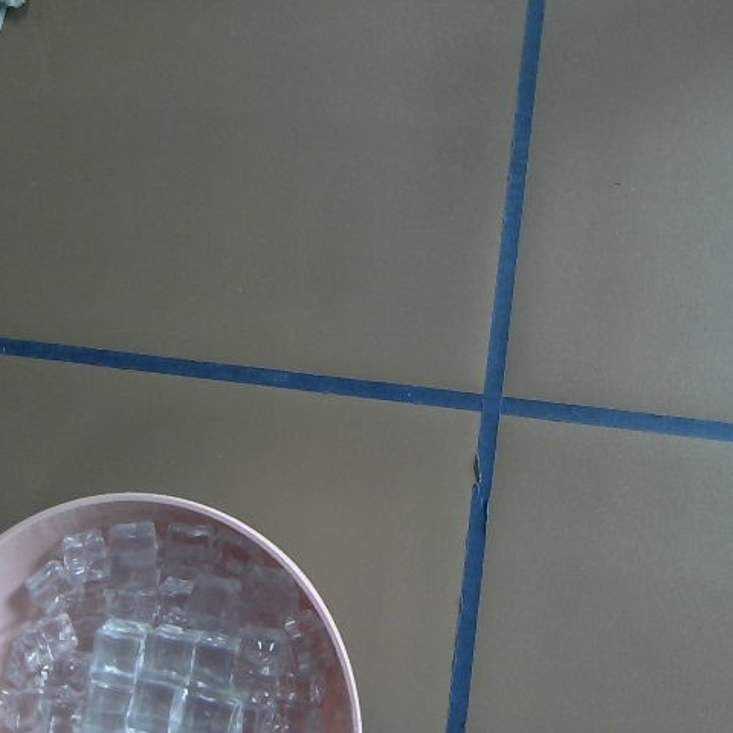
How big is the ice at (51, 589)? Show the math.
Real span ≈ 2.4 cm
Endpoints: (34, 604), (71, 574)
Span in pixels = √((71 - 34)² + (604 - 574)²) = 48 px
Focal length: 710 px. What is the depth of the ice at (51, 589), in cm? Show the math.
Distance from the camera = focal length · real span / span in pixels = 710 · 2.4 / 48 = 35.5 cm
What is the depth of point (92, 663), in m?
0.341
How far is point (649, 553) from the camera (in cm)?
38.1
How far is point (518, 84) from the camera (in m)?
0.420
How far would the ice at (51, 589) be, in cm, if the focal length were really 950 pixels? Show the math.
Distance from the camera = focal length · real span / span in pixels = 950 · 2.4 / 48 = 47.5 cm
